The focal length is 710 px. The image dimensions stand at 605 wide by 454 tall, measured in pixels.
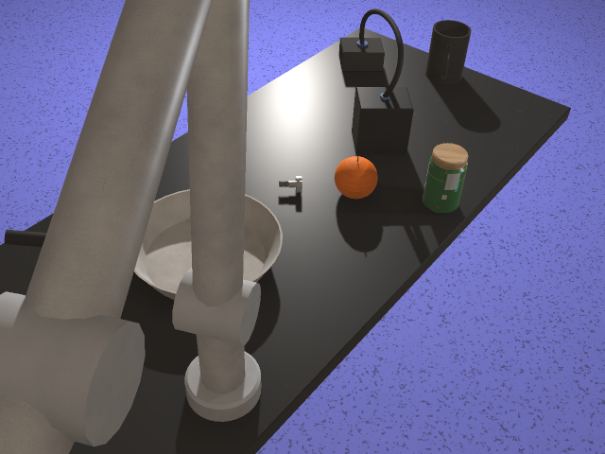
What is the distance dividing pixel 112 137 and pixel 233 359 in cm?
46.8

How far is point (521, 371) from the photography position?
6.435 feet

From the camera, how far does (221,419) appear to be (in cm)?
90.2

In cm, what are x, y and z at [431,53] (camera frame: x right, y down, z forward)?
(27.6, -37.1, 151.9)

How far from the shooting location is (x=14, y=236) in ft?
3.434

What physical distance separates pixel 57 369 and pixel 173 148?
97.6 centimetres

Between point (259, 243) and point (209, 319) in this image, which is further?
point (259, 243)

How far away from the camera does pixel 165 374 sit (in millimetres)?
962

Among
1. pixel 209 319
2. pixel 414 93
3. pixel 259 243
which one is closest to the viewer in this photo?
pixel 209 319

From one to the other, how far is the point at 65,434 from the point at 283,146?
990 millimetres

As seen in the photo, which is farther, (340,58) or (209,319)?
(340,58)

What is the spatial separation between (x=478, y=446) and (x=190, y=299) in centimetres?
123.2

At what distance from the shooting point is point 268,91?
4.906ft

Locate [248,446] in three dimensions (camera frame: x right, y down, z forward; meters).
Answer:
(-0.067, 0.272, 0.885)

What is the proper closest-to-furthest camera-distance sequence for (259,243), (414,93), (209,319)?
1. (209,319)
2. (259,243)
3. (414,93)

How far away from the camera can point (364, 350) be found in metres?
2.000

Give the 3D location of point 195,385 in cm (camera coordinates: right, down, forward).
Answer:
(-13.6, 20.1, 90.8)

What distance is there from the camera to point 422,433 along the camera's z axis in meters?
1.809

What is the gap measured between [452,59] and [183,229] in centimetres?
70.5

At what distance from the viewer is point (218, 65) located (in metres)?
0.632

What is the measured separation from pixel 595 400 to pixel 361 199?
3.526 feet

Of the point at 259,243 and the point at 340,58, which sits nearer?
the point at 259,243

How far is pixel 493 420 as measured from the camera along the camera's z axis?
6.047 ft
